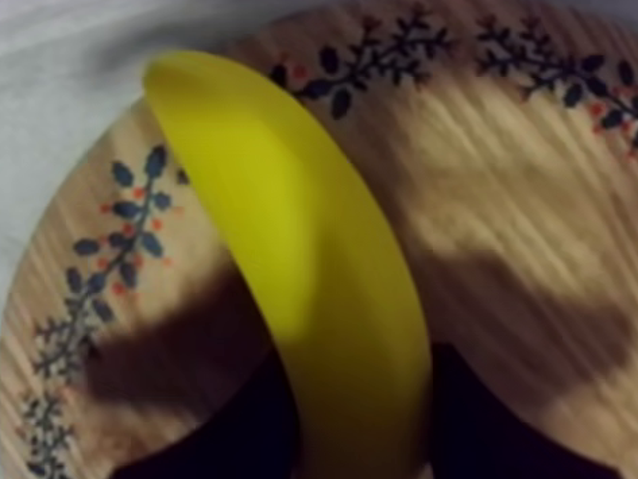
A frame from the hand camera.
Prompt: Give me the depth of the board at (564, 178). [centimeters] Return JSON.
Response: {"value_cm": 12.7}

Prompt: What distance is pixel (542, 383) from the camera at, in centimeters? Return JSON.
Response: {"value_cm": 13.6}

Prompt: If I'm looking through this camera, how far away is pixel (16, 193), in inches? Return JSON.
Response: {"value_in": 5.4}

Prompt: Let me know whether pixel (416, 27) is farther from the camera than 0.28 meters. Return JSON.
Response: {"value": false}

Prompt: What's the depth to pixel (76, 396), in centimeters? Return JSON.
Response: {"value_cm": 13.8}

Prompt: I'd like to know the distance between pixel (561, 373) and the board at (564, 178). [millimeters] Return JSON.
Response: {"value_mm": 56}

